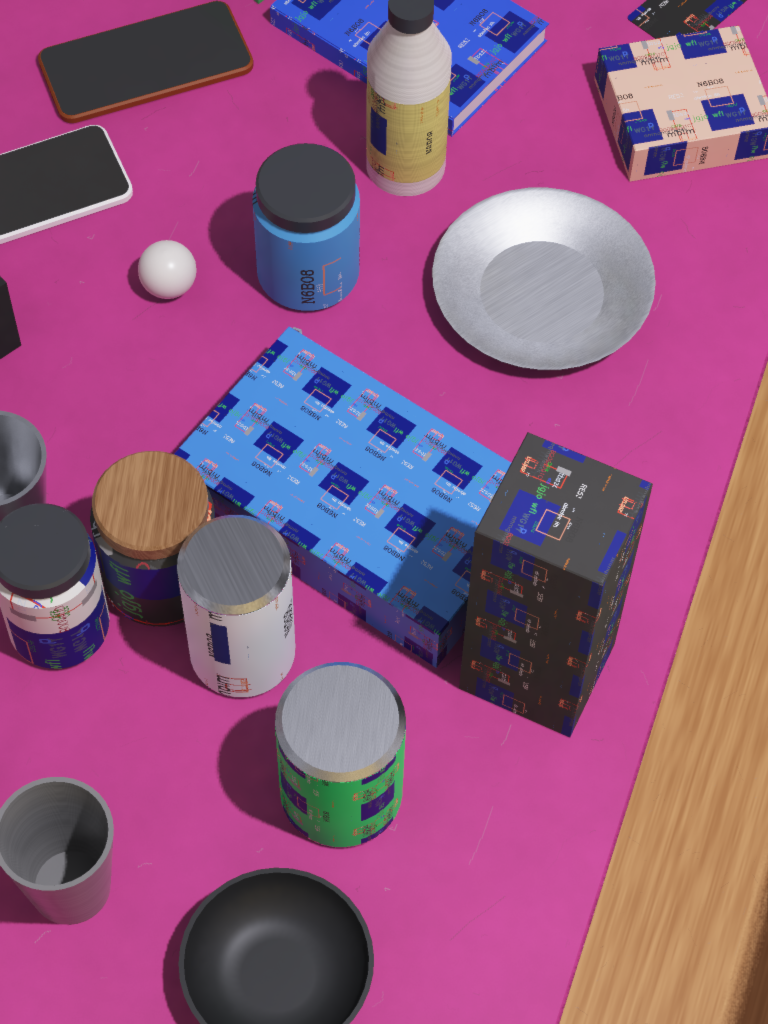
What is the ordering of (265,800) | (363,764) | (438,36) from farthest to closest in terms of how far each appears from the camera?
(438,36) → (265,800) → (363,764)

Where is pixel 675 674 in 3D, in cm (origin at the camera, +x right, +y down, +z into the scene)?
(27.8, 15.5, 207.3)

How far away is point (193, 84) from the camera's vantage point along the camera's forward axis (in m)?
1.581

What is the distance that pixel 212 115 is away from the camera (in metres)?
1.576

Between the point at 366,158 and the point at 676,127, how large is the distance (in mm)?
220

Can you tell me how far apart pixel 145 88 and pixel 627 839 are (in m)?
0.835

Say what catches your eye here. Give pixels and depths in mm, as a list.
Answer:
- jar (51, 586): 1265 mm

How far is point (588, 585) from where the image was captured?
3.833 ft

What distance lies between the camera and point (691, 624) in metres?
2.099

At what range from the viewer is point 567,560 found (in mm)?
1168

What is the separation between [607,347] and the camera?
1.458 metres

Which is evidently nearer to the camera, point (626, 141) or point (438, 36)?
point (438, 36)

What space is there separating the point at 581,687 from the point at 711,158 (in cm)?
46.2

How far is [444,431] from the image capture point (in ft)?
4.560

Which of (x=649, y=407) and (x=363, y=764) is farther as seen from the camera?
(x=649, y=407)

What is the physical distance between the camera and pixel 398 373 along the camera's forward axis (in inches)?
57.81

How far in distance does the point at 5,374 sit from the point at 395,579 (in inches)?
12.63

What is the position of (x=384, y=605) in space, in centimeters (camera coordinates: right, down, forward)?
(0.0, 5.8, 133.7)
